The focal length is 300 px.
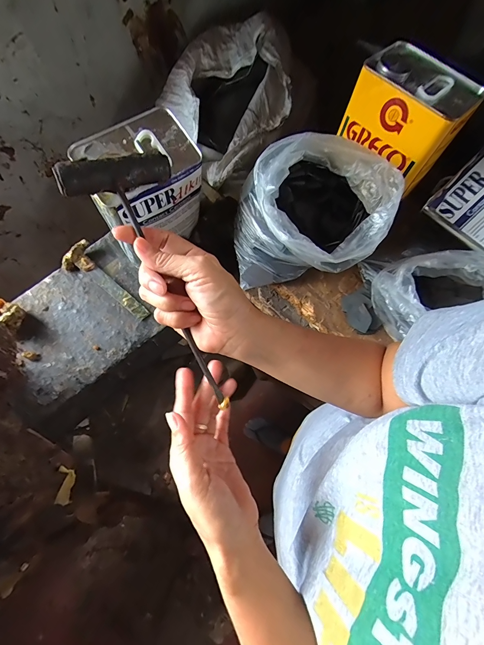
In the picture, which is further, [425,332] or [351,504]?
[425,332]

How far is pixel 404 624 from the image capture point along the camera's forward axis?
176 millimetres

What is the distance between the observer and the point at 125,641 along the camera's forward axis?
1.01 metres

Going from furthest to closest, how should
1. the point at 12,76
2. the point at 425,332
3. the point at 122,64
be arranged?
the point at 122,64 > the point at 12,76 > the point at 425,332

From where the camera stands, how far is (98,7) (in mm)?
640

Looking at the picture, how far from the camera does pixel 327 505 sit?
0.28 m

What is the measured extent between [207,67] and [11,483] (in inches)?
37.01

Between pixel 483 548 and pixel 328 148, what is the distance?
0.45 metres

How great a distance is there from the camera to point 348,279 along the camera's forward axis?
55.2 cm

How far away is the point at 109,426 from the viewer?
4.010 ft

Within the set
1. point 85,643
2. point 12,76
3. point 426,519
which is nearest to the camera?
point 426,519

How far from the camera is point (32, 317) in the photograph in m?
0.56

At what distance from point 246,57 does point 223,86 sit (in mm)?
82

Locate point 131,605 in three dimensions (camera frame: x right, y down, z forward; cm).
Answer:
(-38.9, 99.2, 104.0)

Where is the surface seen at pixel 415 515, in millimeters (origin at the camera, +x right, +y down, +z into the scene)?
(117, 130, 200)

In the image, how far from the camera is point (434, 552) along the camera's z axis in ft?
0.61

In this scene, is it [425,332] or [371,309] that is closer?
[425,332]

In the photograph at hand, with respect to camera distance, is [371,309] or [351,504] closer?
[351,504]

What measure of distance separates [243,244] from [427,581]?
17.73 inches

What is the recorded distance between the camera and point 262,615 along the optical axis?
233 millimetres

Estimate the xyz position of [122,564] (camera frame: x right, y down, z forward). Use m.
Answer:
(-0.430, 0.868, 1.063)

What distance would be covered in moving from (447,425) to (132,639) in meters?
1.40

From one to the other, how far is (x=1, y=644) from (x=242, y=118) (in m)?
1.72
